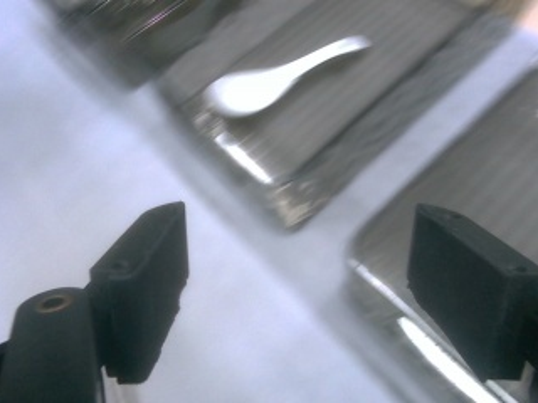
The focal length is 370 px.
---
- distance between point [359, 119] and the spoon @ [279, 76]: 7.0 centimetres
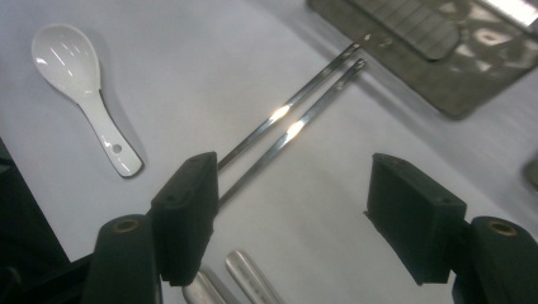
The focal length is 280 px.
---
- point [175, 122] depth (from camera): 19.9 centimetres
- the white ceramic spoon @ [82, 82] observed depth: 20.4 centimetres
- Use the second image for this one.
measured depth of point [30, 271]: 23.4 centimetres
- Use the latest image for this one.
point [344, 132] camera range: 18.8 centimetres
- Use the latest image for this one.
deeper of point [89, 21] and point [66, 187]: point [89, 21]
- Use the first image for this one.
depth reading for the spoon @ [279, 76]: 28.3 centimetres
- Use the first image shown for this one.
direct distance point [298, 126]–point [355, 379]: 17.6 centimetres
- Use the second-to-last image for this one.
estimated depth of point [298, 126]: 28.0 centimetres
